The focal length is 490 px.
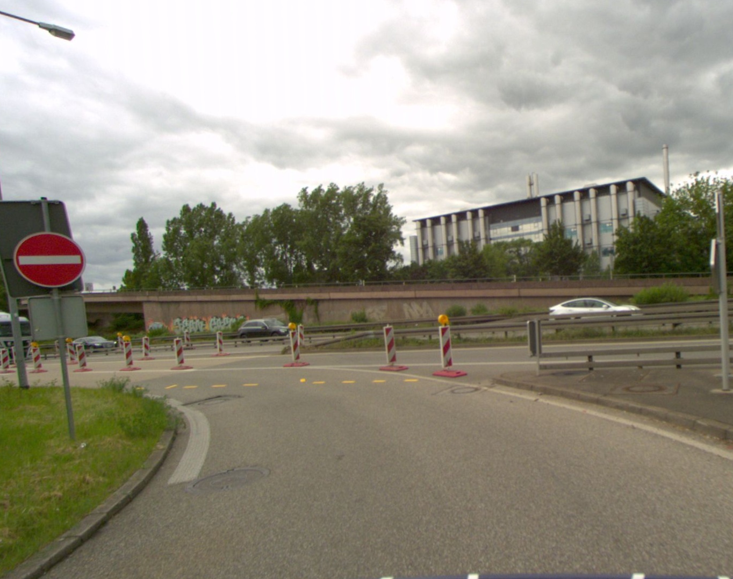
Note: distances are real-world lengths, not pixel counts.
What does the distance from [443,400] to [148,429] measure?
4943mm

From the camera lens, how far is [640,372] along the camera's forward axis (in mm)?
9451

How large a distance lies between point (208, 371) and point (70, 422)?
32.7 feet

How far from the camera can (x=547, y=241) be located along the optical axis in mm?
49338

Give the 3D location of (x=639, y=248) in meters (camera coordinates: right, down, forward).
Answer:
(25.93, -4.07, 42.35)

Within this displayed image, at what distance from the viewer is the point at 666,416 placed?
5664 millimetres

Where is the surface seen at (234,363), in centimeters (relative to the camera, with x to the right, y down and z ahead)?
(-534, 326, 2266)

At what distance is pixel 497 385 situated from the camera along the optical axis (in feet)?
32.8

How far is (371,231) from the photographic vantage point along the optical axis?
204ft

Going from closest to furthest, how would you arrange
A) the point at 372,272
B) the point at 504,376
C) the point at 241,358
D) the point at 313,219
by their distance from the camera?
the point at 504,376
the point at 241,358
the point at 372,272
the point at 313,219

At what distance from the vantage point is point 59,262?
7.92m

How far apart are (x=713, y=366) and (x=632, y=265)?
45.7 metres

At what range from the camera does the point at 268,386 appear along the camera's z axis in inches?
578

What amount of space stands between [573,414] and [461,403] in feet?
8.02

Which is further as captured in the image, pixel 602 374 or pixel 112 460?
pixel 602 374

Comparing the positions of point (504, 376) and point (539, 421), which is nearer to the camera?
point (539, 421)

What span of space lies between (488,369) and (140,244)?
87.0 metres

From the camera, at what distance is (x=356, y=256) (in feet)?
206

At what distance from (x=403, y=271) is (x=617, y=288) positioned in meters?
37.4

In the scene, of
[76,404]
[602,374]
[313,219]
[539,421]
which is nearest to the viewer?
[539,421]

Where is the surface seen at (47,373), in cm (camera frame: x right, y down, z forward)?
(-1508, 430, 2799)

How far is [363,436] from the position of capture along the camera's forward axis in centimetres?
753

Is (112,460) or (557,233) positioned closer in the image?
(112,460)
